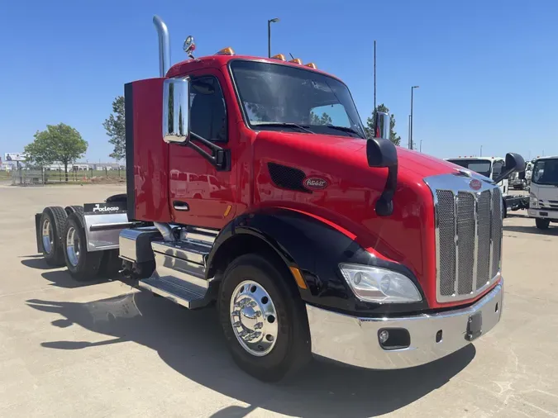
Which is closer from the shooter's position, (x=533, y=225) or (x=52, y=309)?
(x=52, y=309)

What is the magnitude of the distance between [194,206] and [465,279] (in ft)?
8.68

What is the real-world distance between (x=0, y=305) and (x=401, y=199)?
201 inches

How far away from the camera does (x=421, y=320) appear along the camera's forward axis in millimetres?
2990

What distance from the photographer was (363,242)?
10.4ft

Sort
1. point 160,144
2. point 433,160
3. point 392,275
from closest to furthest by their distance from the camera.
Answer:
point 392,275
point 433,160
point 160,144

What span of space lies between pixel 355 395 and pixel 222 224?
6.25ft

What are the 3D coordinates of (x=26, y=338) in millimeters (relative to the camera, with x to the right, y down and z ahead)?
(-2514, 1286, 4516)

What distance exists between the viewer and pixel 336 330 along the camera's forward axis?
302 cm

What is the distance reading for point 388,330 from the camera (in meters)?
2.95

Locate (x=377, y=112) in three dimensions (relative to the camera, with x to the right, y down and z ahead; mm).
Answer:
(1175, -1150, 5426)

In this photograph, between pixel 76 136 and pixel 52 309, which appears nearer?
pixel 52 309

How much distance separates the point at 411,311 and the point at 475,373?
1273 millimetres

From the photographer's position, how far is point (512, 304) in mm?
5859

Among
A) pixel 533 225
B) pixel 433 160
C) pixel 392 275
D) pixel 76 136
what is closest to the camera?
pixel 392 275

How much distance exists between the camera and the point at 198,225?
15.4ft

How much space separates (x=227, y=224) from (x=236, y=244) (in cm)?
19

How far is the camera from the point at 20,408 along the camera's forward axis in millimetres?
3193

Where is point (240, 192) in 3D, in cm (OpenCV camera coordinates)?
(-34, -15, 409)

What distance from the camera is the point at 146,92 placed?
5.11 meters

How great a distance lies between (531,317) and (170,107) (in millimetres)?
4671

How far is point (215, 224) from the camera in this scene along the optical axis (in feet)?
14.6
